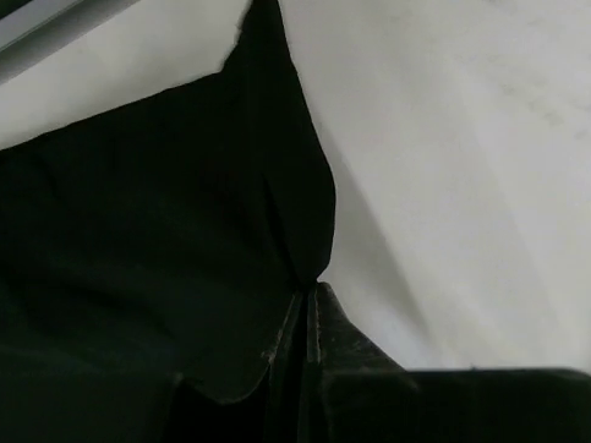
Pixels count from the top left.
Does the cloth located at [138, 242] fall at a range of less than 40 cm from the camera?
Yes
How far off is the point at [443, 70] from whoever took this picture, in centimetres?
22.9 cm
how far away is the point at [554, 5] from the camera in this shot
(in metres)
0.233 m
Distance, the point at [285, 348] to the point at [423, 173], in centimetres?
17.0 cm
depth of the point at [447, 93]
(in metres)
0.232 m
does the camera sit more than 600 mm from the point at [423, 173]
No
